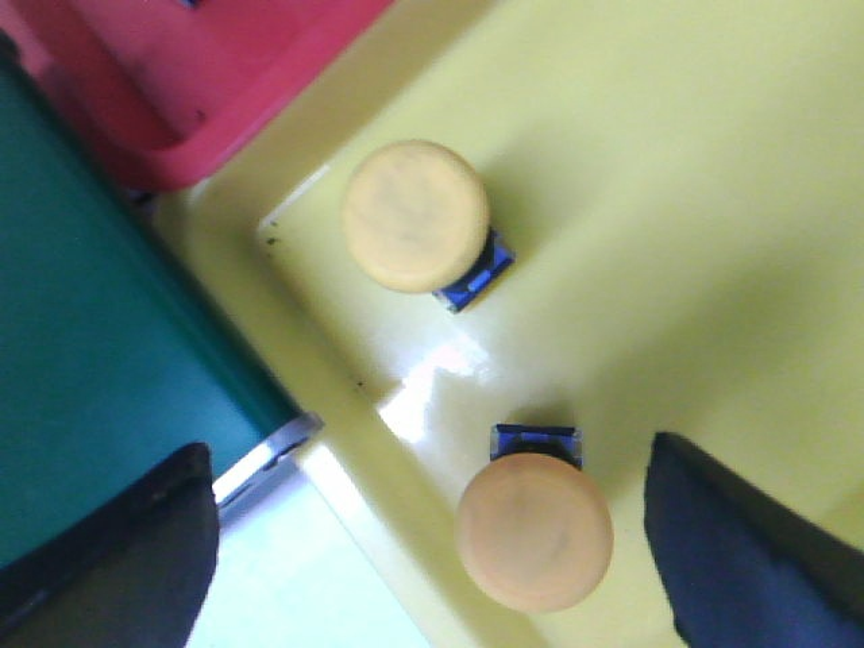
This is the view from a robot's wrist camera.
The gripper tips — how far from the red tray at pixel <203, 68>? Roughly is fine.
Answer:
Distance from the claw tips to the red tray at pixel <203, 68> is estimated at 213 millimeters.
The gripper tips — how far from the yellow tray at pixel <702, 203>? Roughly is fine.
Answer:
Distance from the claw tips to the yellow tray at pixel <702, 203> is estimated at 158 millimeters.
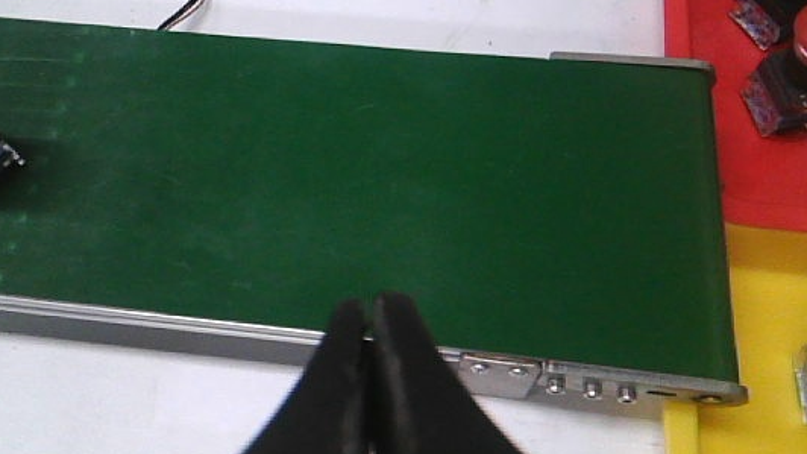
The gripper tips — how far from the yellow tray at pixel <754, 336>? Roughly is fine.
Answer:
Distance from the claw tips to the yellow tray at pixel <754, 336> is estimated at 317 millimeters.
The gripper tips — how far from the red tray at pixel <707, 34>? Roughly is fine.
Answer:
Distance from the claw tips to the red tray at pixel <707, 34> is estimated at 404 millimeters.
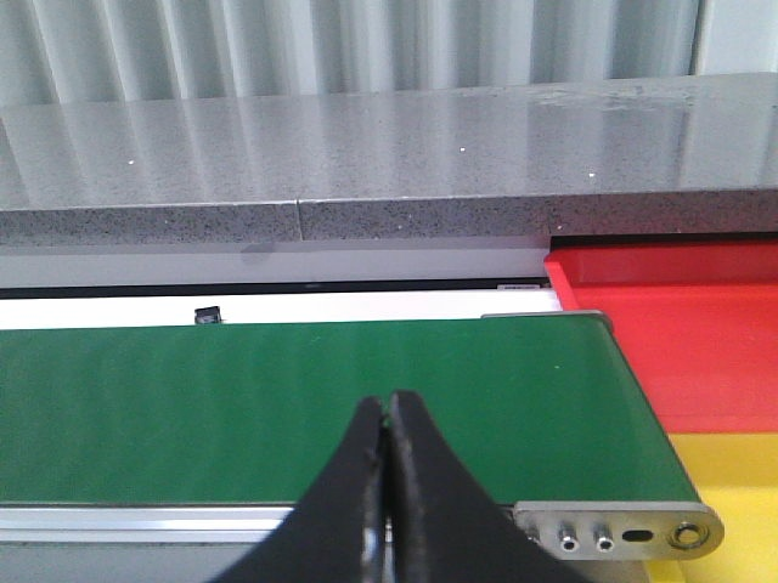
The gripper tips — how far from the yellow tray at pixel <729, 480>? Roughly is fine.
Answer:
Distance from the claw tips to the yellow tray at pixel <729, 480> is estimated at 291 millimeters.
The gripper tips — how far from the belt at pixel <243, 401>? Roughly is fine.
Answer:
Distance from the claw tips to the belt at pixel <243, 401> is estimated at 218 millimeters.
